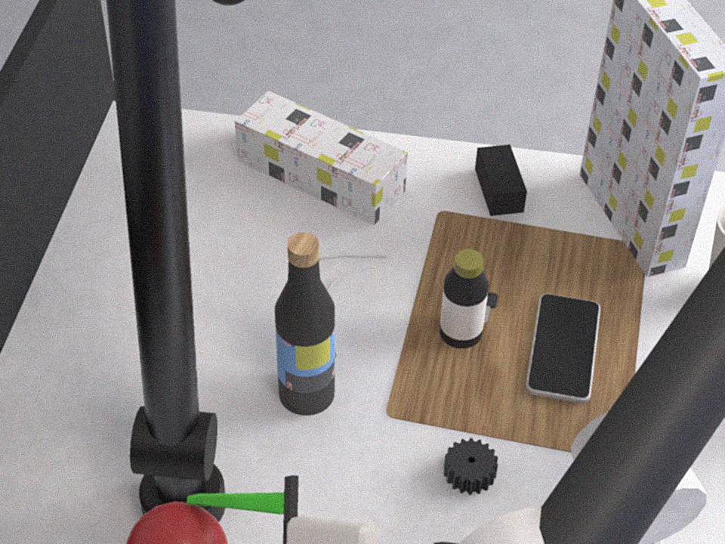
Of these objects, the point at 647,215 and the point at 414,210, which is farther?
the point at 414,210

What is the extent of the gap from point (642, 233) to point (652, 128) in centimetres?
14.0

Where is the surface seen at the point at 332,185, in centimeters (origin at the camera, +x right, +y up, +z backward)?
(-3.6, 10.4, -153.9)

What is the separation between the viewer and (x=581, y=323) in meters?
1.433

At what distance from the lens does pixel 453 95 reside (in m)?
2.666

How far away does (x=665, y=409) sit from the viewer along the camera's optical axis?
0.818 m

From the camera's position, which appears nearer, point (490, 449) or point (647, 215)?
point (490, 449)

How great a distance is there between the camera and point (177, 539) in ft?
3.017

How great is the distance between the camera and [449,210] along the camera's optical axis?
5.131 ft

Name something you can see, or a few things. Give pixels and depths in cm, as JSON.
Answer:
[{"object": "block", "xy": [501, 180], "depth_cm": 154.6}, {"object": "phone", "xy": [563, 348], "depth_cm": 140.7}]

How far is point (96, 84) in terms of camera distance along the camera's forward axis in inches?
63.49

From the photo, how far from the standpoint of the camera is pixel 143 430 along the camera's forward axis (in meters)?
1.168

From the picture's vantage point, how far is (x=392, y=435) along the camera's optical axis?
1.337 m

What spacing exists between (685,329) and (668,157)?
57.4cm

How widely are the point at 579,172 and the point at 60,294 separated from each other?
0.651 meters

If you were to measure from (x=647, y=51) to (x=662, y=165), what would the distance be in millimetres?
125

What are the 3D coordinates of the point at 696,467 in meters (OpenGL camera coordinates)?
(0.343, -0.200, -1.317)

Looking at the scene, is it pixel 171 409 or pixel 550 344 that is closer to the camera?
pixel 171 409
